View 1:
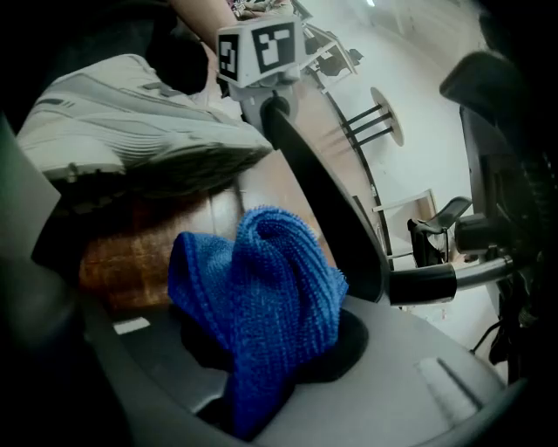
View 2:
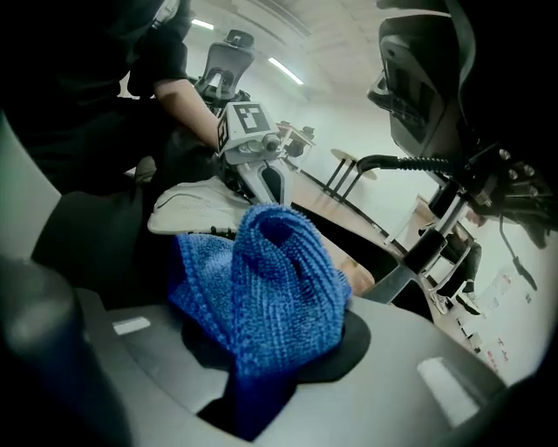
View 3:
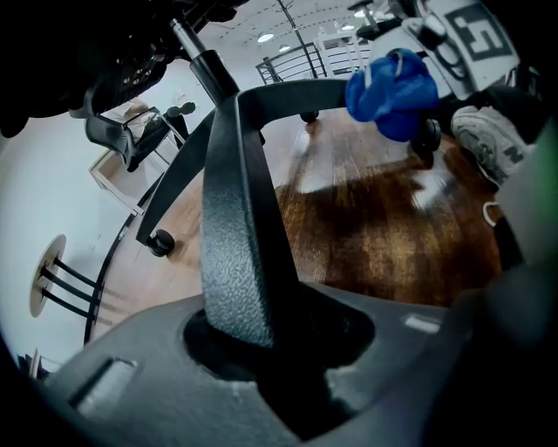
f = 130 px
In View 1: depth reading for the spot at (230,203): 19.9 centimeters
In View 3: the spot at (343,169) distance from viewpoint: 20.4 centimeters
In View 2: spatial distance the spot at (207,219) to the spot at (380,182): 294.2 centimeters
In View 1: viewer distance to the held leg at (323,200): 16.6 centimeters
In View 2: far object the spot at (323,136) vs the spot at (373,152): The spot at (323,136)
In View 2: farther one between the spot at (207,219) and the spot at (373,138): The spot at (373,138)
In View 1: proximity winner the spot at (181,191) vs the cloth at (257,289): The cloth at (257,289)
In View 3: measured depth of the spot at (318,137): 30.6 centimeters
